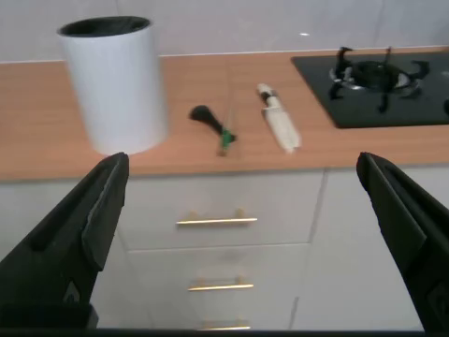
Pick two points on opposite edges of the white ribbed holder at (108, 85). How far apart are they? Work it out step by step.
True size ≈ 11.4 cm
Endpoints: (75, 93), (161, 75)
Size in pixels = √((161 - 75)² + (93 - 75)²) = 88 px
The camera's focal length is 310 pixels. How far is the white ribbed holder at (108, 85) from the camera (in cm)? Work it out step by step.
Distance = focal length · true size / size in pixels = 310 · 11.4 / 88 = 40.2 cm
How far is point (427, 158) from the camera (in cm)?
43.5
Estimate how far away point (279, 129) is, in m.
0.471
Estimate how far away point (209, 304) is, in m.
0.678
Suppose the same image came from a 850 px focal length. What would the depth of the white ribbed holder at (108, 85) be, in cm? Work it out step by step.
Distance = focal length · true size / size in pixels = 850 · 11.4 / 88 = 110.1 cm
